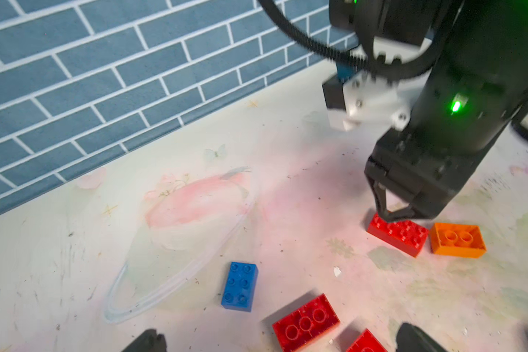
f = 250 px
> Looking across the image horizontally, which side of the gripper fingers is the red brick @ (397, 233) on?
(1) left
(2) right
(2) right
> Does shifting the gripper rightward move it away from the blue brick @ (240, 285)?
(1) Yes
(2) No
(1) Yes
